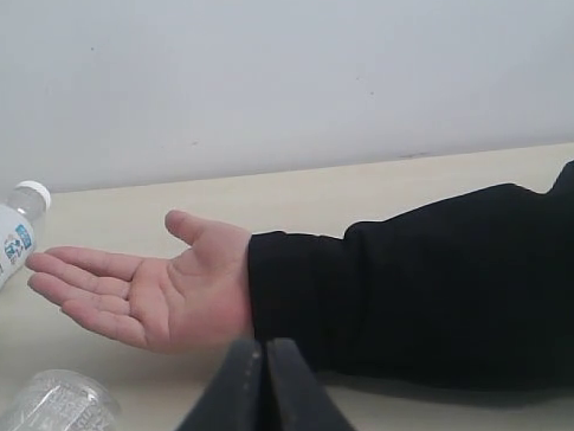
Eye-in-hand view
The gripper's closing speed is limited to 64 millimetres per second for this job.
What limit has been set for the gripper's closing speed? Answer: 64 millimetres per second.
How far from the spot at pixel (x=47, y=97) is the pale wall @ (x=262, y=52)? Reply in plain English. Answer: Straight-line distance, the pale wall @ (x=262, y=52) to the spot at pixel (x=47, y=97): 24.2 centimeters.
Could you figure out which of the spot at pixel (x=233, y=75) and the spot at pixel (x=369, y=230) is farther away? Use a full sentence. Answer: Comparing the spot at pixel (x=233, y=75) with the spot at pixel (x=369, y=230), the object at greater depth is the spot at pixel (x=233, y=75).
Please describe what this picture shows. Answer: A person's forearm in a black sleeve rests on a light-coloured table with the open palm facing the camera, with a plastic bottle and another clear plastic object at the left and a pale wall behind.
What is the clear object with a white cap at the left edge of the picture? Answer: A plastic bottle.
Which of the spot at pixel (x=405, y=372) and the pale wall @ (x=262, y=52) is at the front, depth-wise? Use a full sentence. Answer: Of the pale wall @ (x=262, y=52) and the spot at pixel (x=405, y=372), the one nearer the lens is the spot at pixel (x=405, y=372).
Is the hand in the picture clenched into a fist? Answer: No, the hand is open.
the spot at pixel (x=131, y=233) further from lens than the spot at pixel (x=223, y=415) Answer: Yes.
